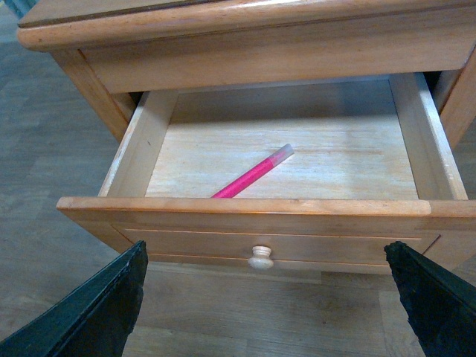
- fingertips → the pink marker at (268,163): 0.28 m
- claw tip to the drawer at (370,180) distance: 0.29 m
- Camera frame vertical offset sign from the tool axis for the knob at (260,260): Down
- end effector to the knob at (260,260) axial: 0.13 m
